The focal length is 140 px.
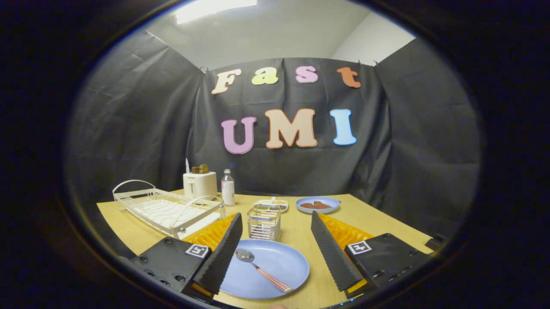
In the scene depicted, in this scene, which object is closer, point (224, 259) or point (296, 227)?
point (224, 259)

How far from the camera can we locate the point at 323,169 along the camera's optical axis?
3.050 ft

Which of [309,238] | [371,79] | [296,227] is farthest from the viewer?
[371,79]

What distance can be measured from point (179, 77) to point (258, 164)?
1141 mm

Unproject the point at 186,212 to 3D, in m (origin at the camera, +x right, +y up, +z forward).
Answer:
(-0.363, -0.236, 0.432)

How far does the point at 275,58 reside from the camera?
106.7cm

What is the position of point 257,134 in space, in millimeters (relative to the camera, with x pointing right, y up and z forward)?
(-159, 220, 1017)

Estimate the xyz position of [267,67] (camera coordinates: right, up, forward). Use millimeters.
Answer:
(-104, 983, 1030)

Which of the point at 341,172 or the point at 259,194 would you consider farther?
the point at 259,194

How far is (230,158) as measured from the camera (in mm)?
1038

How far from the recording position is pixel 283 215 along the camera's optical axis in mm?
521

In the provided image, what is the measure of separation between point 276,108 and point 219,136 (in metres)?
0.510

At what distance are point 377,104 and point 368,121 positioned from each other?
0.206 meters

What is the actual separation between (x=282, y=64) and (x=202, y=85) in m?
0.808

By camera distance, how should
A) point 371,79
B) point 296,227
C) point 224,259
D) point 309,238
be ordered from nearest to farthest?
point 224,259, point 309,238, point 296,227, point 371,79

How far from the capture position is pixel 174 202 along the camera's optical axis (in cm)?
49.5

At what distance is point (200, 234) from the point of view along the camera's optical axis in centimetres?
8.6

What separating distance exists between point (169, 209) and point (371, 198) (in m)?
1.147

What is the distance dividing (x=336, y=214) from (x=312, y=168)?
502 millimetres

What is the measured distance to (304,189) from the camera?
37.53 inches

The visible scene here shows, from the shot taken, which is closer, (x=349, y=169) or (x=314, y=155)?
(x=349, y=169)

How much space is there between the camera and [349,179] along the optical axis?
852mm

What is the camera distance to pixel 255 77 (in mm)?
1034
